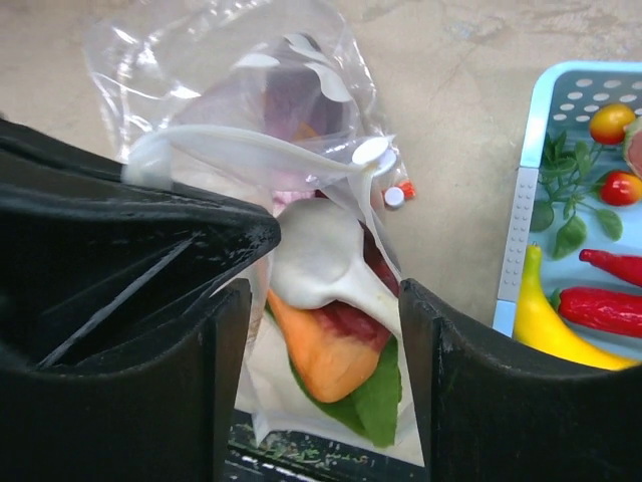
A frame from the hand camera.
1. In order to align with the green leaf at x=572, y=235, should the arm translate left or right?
right
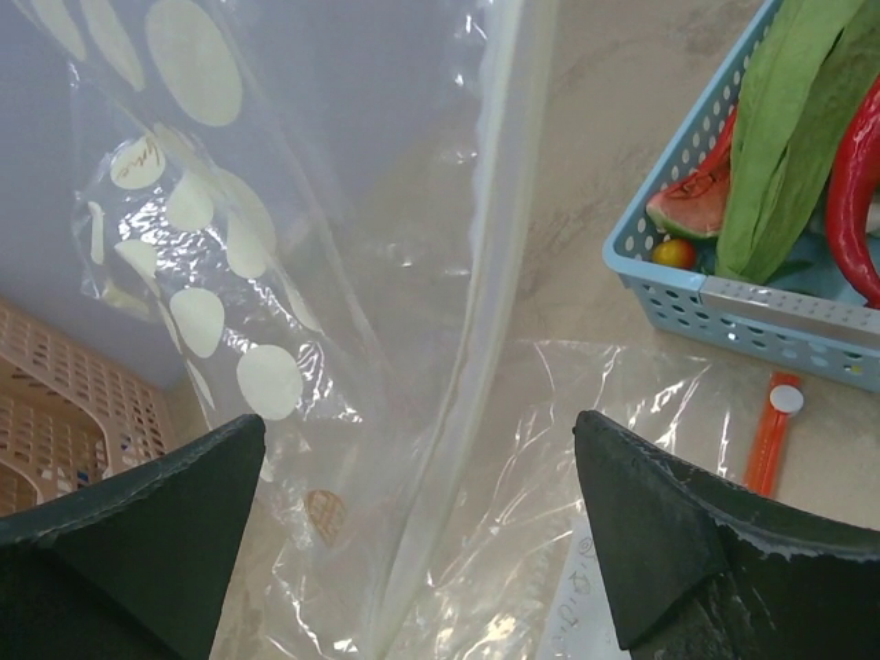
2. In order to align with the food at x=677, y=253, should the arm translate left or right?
right
